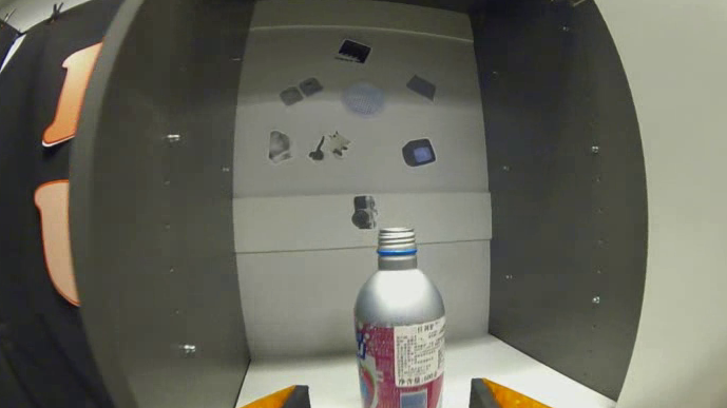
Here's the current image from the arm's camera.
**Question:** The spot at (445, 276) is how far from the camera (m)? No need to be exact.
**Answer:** approx. 0.46 metres

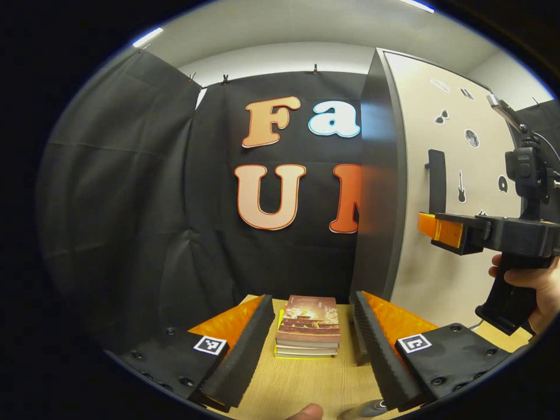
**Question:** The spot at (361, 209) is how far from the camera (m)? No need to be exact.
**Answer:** approx. 0.55 metres

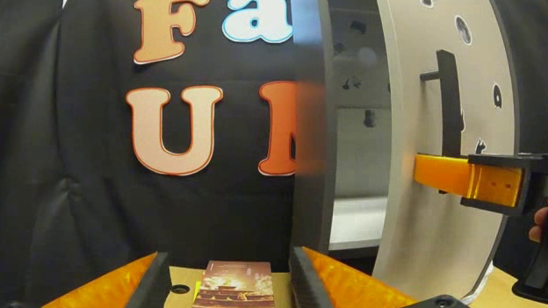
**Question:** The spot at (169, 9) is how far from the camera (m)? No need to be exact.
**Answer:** approx. 0.83 metres

